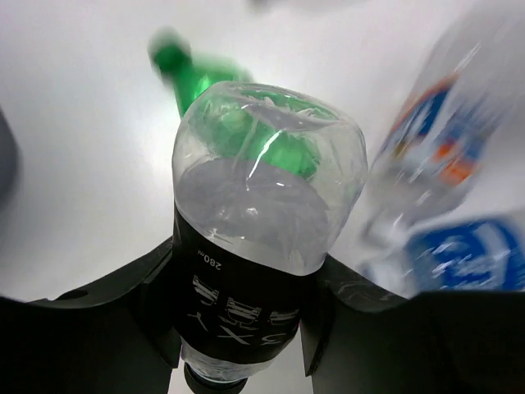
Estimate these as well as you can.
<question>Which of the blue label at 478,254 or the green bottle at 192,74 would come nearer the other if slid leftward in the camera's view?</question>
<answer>the blue label</answer>
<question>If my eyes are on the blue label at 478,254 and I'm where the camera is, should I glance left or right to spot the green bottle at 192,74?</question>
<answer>left</answer>
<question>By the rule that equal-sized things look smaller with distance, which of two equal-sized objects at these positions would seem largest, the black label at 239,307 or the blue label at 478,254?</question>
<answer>the black label</answer>
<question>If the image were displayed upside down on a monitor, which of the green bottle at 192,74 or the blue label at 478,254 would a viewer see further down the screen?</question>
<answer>the green bottle</answer>
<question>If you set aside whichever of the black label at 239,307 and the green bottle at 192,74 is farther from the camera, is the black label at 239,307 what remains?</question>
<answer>yes</answer>
